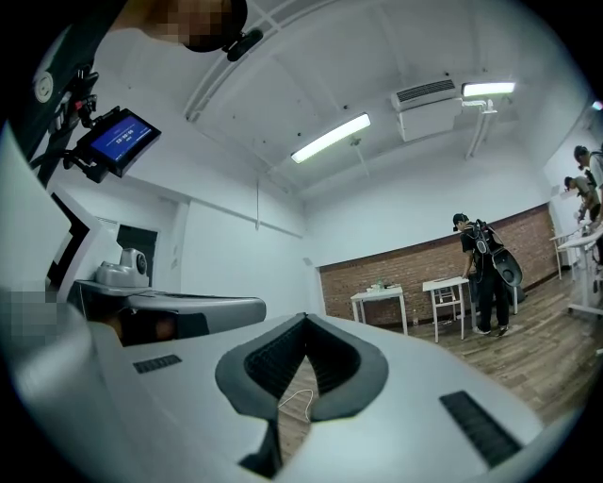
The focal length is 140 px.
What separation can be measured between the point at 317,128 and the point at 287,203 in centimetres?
153.5

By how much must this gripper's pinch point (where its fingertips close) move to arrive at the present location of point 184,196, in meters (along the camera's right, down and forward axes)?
(-1.403, -0.591, 1.225)

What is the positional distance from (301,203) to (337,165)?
1250 millimetres

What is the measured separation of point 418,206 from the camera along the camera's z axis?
6.792ft

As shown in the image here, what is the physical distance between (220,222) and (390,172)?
3136 millimetres

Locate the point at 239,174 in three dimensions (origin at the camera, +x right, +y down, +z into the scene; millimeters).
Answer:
(-1045, -1107, 2051)

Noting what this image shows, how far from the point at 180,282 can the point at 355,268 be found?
2.719 m

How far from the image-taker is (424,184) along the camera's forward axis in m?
2.040

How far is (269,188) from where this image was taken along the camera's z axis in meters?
2.573

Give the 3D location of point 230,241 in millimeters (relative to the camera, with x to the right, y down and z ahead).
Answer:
(-958, -20, 1715)

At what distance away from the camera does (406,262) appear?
2.161m

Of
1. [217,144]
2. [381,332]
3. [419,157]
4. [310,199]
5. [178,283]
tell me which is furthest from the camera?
[310,199]

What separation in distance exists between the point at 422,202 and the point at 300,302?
9.382ft

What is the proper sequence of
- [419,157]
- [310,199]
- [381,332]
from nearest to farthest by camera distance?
[381,332], [419,157], [310,199]

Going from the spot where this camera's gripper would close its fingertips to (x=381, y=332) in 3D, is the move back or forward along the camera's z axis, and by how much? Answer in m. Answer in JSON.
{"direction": "back", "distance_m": 0.029}

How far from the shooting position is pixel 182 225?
1404mm

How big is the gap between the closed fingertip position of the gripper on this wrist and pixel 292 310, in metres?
2.452

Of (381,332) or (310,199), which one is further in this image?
(310,199)

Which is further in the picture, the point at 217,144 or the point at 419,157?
the point at 419,157

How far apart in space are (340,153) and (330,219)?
52.84 inches

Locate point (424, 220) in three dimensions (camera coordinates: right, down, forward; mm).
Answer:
(2044, -381, 1989)

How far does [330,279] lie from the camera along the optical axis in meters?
2.914

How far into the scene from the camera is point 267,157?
225.3 cm

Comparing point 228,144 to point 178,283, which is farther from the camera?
point 228,144

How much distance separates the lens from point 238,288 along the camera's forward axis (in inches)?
64.43

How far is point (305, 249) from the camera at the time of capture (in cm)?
307.5

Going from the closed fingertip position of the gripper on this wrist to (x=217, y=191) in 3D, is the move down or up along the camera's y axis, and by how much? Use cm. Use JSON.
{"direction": "up", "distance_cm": 72.9}
